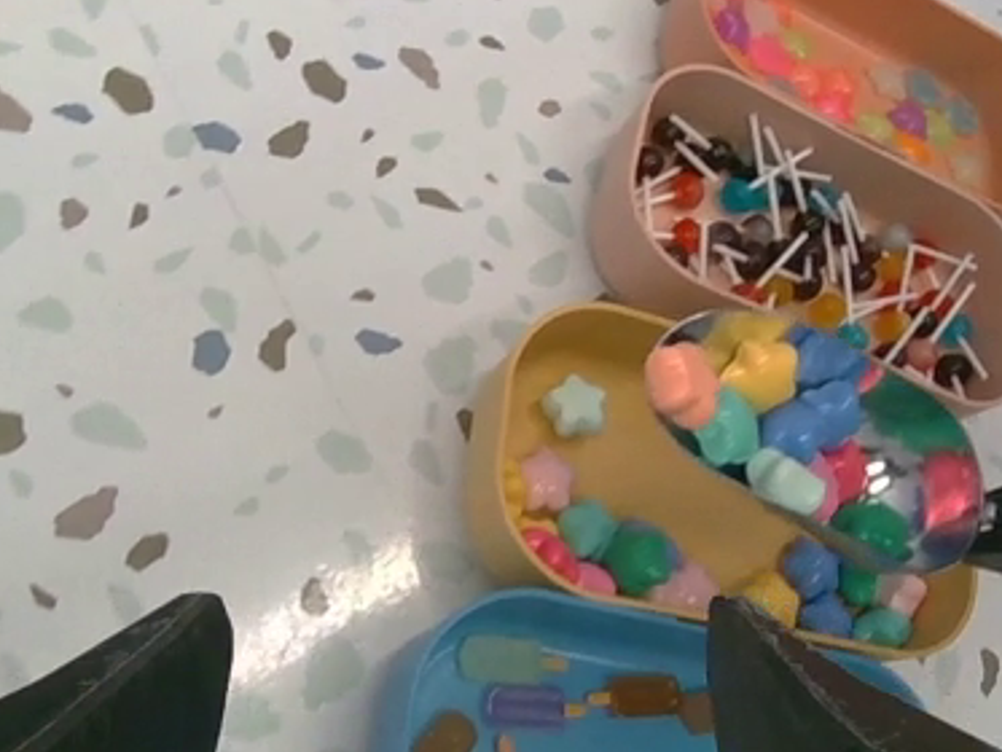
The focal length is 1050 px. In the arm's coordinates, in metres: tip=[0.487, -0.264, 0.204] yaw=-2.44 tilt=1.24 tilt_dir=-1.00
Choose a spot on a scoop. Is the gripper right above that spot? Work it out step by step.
Scoop: pixel (914, 460)
Going straight down, the gripper lands at: (268, 740)
Offset right in the image ~ 0.174 m
Offset up in the image ~ 0.080 m
Image right, in the arm's axes = (cos(yaw), sin(yaw)) = (cos(-2.44), sin(-2.44)) = (-0.764, -0.645)
Image up, in the arm's axes = (-sin(yaw), cos(yaw)) = (0.645, -0.764)
Move = offset right * image right + offset up * image up = 0.174 * (-0.764, -0.645) + 0.080 * (0.645, -0.764) = (-0.081, -0.173) m
New position = tip + move = (0.487, -0.264) + (-0.081, -0.173) = (0.406, -0.437) m
Distance to move = sqrt((-0.081)**2 + (-0.173)**2) = 0.191 m
Lined up (within 0.02 m)? 0.191 >= 0.02, so no
